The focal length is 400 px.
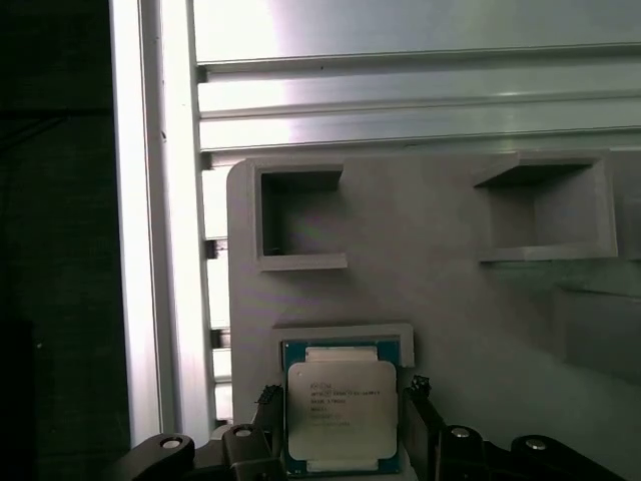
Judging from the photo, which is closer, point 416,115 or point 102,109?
point 416,115

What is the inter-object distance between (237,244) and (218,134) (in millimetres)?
51

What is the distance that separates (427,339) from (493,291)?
3.6 cm

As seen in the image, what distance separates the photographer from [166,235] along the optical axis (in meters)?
0.180

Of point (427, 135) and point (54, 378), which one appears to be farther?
point (54, 378)

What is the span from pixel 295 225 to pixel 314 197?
0.59 inches

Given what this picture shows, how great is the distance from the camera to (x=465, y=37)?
0.601 feet

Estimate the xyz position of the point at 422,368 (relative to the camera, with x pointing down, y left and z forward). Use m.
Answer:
(0.053, -0.045, 0.172)

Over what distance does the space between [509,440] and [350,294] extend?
3.72 inches

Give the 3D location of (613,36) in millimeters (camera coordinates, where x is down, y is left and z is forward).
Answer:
(-98, -138, 185)

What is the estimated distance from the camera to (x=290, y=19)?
7.16 inches

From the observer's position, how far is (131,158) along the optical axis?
177mm

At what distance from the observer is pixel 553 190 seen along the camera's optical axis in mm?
160

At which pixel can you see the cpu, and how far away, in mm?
(343, 410), 154 mm

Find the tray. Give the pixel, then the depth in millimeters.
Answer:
(421, 261), 173 millimeters

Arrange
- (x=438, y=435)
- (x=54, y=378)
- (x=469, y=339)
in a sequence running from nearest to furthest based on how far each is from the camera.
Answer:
(x=438, y=435), (x=469, y=339), (x=54, y=378)

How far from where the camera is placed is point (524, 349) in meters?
0.173

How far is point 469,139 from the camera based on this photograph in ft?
0.600

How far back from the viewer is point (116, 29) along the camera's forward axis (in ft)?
0.588
